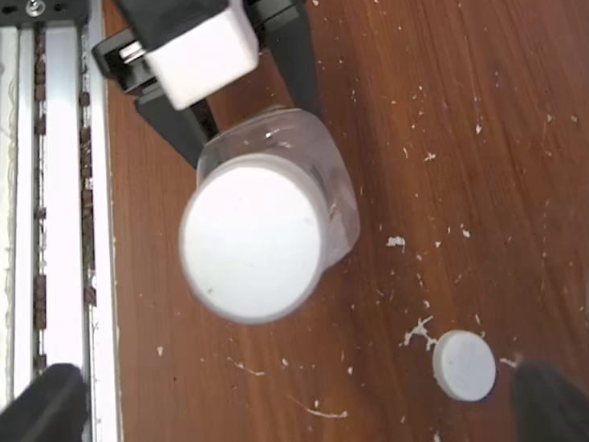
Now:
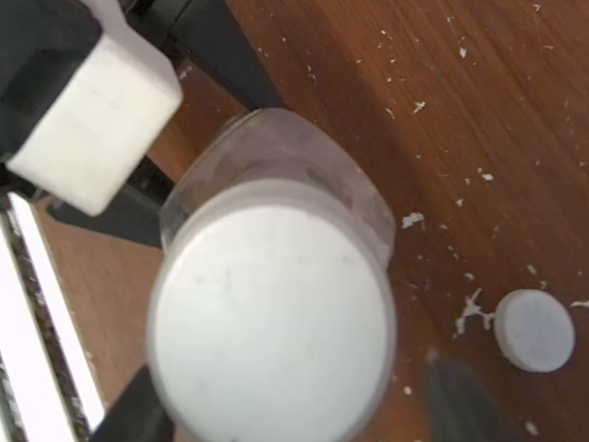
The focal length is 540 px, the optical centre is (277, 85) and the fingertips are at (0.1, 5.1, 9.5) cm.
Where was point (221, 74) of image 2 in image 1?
[285, 68]
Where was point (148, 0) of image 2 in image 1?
out of view
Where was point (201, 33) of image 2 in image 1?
[284, 34]
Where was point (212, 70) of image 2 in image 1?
[280, 62]
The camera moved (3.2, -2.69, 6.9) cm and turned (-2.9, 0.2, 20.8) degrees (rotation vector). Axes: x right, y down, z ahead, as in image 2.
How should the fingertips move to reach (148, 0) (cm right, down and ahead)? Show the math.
In image 1: out of view, so can't triangulate
Estimated depth: about 19.2 cm
Right of the camera: about -4.6 cm
Down from the camera: about -2.8 cm
Offset = (right, down, depth) - fingertips = (-4.6, -2.8, 19.2) - (0.1, 5.1, 9.5) = (-4.7, -7.9, 9.7) cm
Between the fingers? no
